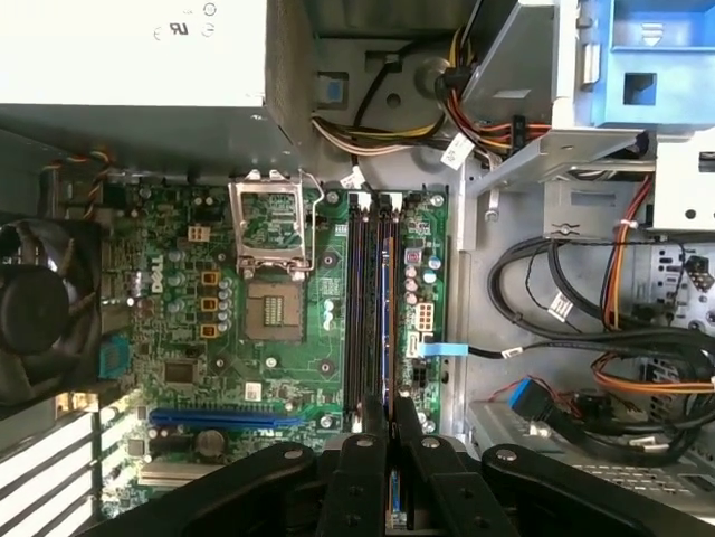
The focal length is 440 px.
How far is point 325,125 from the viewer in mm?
292

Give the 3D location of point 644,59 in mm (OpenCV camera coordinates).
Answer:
(96, -72, 147)

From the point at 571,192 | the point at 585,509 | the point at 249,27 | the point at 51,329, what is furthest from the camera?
the point at 571,192

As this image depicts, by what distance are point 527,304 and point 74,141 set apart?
29.8 centimetres

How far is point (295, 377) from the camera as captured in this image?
1.026 feet

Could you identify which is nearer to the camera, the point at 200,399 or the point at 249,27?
the point at 249,27

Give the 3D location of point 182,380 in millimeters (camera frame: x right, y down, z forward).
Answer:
(-125, 76, 313)

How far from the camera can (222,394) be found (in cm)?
31.5

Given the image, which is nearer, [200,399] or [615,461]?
[615,461]

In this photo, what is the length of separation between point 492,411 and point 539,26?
0.764 ft

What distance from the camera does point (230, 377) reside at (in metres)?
0.31

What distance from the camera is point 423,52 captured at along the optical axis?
0.31m

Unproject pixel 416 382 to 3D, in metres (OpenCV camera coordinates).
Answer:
(0.040, 0.075, 0.308)

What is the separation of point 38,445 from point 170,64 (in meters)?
0.24

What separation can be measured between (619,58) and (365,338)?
212 millimetres

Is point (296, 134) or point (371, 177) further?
point (371, 177)

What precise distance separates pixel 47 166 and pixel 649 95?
289 millimetres

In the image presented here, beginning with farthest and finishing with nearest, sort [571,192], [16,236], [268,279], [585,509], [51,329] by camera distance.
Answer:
[268,279] → [571,192] → [51,329] → [16,236] → [585,509]

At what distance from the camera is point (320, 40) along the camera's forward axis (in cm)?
31.2

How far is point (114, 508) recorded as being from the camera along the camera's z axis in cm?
32.1

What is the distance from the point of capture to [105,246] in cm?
30.8

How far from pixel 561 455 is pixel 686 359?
0.11 m

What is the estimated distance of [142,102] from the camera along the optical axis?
0.17 meters
